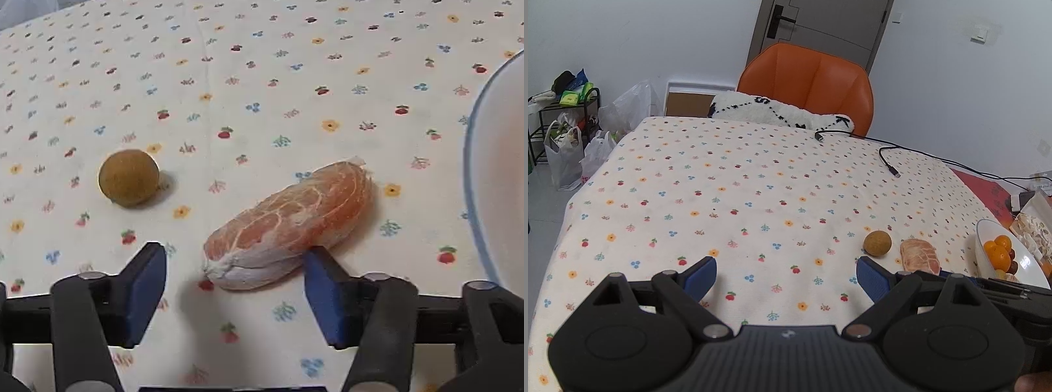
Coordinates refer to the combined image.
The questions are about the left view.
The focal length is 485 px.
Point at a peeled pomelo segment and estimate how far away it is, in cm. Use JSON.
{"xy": [294, 224], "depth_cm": 15.0}
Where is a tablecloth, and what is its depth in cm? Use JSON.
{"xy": [155, 75], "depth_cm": 30.8}
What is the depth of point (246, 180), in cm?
21.4
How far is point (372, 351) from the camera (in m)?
0.068
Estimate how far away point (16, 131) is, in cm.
29.5
